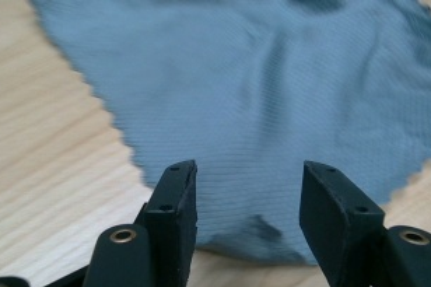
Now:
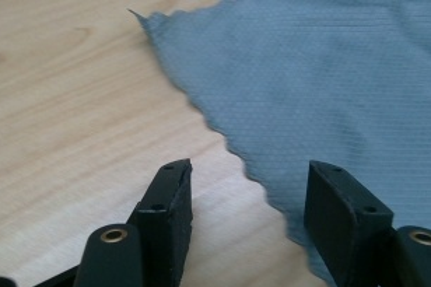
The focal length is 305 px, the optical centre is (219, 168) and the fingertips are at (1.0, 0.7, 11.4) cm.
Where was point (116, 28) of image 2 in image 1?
[13, 40]
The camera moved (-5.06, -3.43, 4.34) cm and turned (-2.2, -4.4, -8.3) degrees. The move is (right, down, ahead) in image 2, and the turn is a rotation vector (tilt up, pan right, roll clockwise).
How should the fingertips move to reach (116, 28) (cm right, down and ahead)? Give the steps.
Same point in image 1: (13, 40)
Lens distortion: small
Without the rotation = (13, 40) rotated by (2.2, 4.4, 8.3) degrees = (63, 6)
Shift in x = 63 - 116 = -53 px
Pixels from centre = 63 - 219 = -156 px
Depth = (focal length * move right - pixels from centre * move ahead) / shift = (305 * (-5.06) - (-156) * 4.34) / (-53) = (-1543.3 - (-677.04)) / (-53) = -866.26 / (-53) = 16.3 cm
Right of the camera = (x - centre x) * depth / focal length = (116 - 219) * 16.3 / 305 = -5.5 cm
Down from the camera = (y - centre y) * depth / focal length = (28 - 168) * 16.3 / 305 = -7.5 cm
From the fingertips = (right, down, depth) - fingertips = (-5.5, -7.5, 16.3) - (1.0, 0.7, 11.4) = (-6.5, -8.2, 4.9) cm
Between the fingers? no
